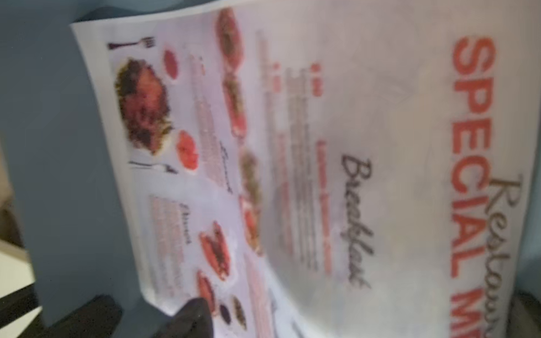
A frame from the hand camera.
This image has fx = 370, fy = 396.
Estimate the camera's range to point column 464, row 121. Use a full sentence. The camera is separated from point column 464, row 121 by 7.0 cm.
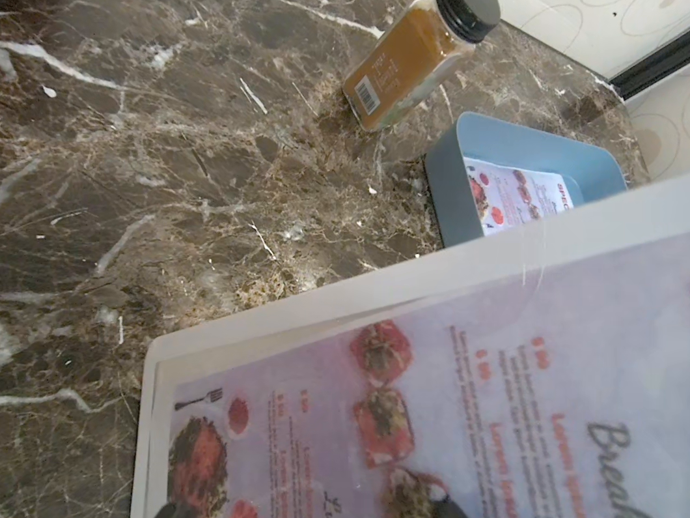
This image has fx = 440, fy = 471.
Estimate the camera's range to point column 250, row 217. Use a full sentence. The camera is separated from point column 250, row 217 by 25.8 cm.
